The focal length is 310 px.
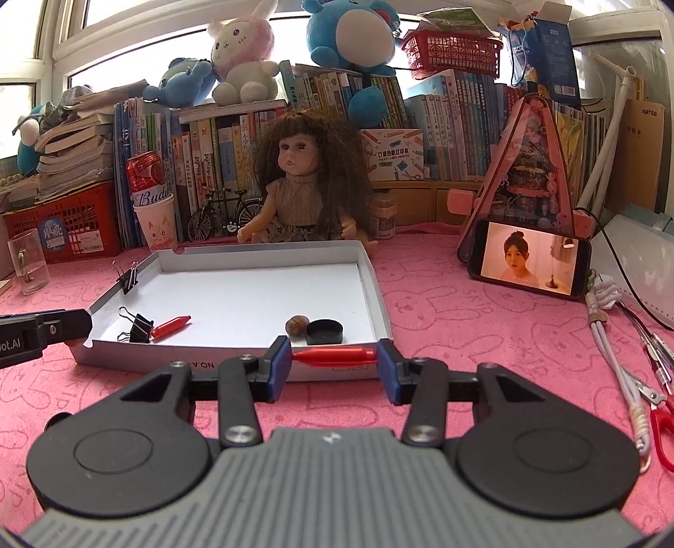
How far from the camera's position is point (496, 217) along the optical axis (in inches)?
15.03

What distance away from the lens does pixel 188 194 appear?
55.4 cm

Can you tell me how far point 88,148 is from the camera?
1.426ft

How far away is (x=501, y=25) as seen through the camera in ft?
1.68

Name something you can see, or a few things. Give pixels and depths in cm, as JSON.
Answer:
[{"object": "tablecloth", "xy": [485, 321], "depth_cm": 29.5}]

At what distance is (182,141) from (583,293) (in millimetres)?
696

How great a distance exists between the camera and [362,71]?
54.7cm

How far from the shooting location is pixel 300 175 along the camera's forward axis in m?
0.46

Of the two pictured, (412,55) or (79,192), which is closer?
(79,192)

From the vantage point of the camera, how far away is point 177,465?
0.04 meters

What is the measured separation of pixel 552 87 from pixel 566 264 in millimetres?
469

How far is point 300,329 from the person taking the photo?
0.913 ft

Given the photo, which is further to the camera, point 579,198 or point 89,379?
point 579,198

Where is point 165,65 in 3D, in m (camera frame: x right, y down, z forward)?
(-0.434, -0.525, 0.598)

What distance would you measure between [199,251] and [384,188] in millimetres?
338

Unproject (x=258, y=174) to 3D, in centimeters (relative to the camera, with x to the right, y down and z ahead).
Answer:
(-12.7, -16.0, 50.5)

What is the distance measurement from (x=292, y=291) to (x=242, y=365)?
27.2cm

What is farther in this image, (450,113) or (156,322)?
(450,113)
